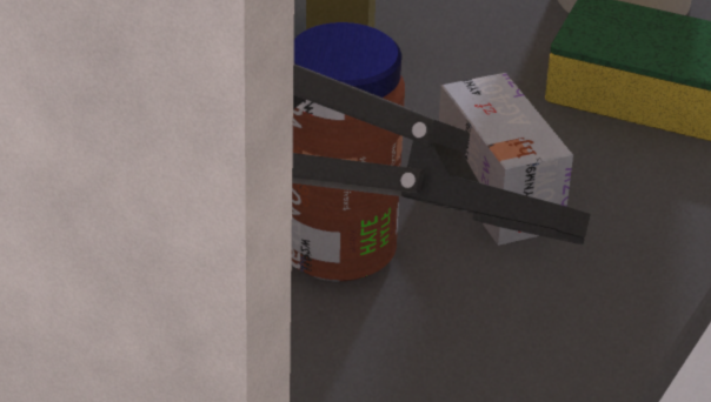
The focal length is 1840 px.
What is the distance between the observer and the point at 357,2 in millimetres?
1081

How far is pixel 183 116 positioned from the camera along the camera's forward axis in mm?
410

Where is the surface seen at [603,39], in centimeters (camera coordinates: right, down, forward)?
(14.5, -9.4, 107.0)

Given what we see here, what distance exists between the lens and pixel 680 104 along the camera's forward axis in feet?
3.45

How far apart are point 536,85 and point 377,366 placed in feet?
0.89

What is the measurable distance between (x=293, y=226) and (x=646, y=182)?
0.22 metres

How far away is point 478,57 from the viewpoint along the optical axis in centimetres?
112.5

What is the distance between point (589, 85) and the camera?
106.8 cm

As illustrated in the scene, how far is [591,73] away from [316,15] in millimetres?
166

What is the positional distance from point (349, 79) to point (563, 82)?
0.775ft

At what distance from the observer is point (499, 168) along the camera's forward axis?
953 mm

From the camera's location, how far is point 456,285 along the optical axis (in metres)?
0.95

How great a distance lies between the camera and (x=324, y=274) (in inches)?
37.01

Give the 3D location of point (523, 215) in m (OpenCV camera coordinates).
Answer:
(0.048, 0.004, 0.521)
